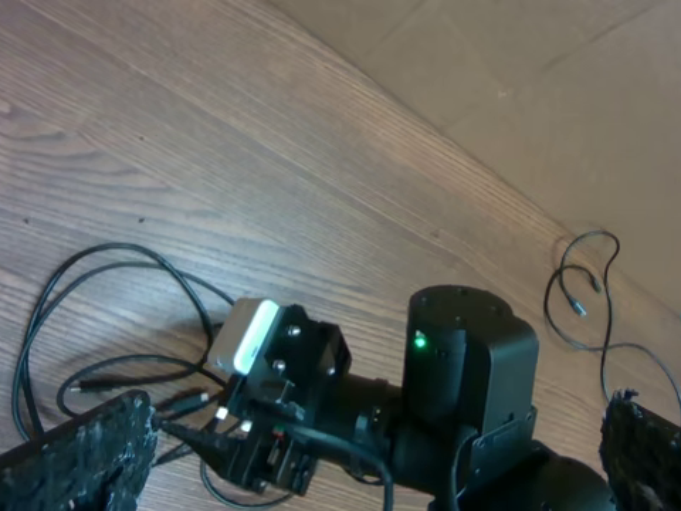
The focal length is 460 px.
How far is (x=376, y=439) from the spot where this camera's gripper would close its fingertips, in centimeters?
18.4

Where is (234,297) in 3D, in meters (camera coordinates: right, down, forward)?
(-0.103, 0.041, 0.468)

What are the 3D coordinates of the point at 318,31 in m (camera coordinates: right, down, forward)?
(-0.025, -0.268, 0.557)

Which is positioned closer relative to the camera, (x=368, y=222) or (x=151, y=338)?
(x=151, y=338)

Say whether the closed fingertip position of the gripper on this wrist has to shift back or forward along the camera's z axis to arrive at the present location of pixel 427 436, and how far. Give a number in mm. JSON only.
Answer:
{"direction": "forward", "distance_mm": 155}

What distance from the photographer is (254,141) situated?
0.504m

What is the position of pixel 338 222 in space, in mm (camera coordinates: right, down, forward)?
(-1, -38, 537)

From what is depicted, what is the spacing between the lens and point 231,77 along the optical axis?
50.3 cm

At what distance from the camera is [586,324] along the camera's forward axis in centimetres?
73.2

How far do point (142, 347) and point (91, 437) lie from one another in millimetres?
372

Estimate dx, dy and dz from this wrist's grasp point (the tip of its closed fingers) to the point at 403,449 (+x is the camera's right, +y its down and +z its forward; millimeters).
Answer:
(27, 75, 162)

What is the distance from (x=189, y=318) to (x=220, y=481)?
0.153 meters

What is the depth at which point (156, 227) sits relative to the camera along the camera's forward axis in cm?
44.4

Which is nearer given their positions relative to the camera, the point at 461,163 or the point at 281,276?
the point at 281,276

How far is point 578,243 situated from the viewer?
743 millimetres

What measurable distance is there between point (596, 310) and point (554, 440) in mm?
240

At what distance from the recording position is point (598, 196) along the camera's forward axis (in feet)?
2.109

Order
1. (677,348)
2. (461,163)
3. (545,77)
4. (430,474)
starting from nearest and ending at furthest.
(430,474)
(545,77)
(461,163)
(677,348)

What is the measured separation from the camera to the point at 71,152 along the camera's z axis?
42.2cm

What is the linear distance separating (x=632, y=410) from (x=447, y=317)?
0.153 m

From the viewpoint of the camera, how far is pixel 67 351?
0.397 metres

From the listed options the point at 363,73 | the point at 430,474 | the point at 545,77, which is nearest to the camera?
the point at 430,474

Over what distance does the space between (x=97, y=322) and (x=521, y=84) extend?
1.643 ft

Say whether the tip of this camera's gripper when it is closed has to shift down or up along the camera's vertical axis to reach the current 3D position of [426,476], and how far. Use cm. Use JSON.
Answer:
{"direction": "down", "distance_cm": 8.9}

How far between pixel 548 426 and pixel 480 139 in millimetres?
430

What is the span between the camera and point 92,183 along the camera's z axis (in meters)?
0.425
